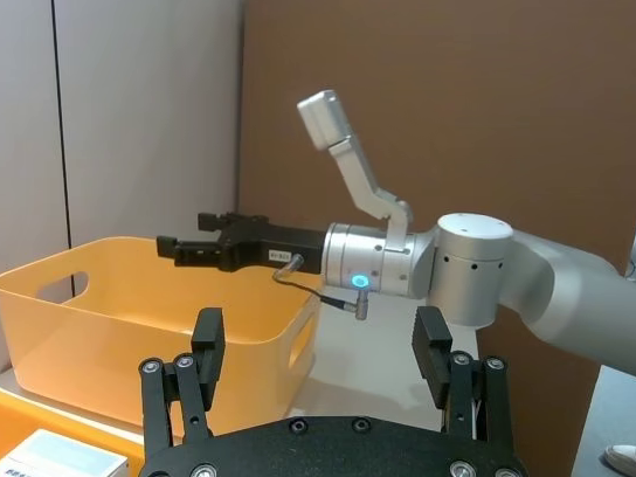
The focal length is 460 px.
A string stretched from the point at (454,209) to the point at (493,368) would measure 0.708 m.
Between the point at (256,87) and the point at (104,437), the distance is 0.732 m.
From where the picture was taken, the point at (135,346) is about 0.381 m away.
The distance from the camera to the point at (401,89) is 0.811 m.
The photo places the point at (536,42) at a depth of 0.725 m.
